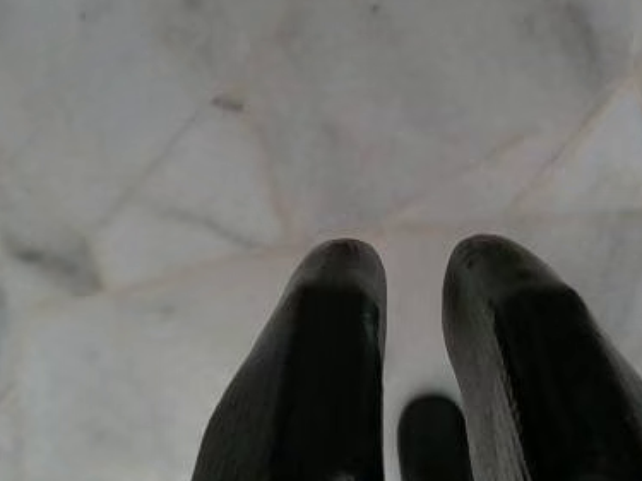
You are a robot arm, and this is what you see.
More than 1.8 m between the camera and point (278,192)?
No

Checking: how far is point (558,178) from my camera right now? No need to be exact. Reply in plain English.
Its depth is about 0.69 m.

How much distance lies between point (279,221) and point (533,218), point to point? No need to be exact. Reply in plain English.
It comes to 0.26 m.

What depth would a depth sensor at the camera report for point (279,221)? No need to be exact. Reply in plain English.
Roughly 0.73 m from the viewpoint.

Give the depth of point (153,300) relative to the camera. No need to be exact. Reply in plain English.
Somewhere near 0.74 m.

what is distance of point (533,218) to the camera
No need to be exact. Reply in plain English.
Looks like 0.69 m.

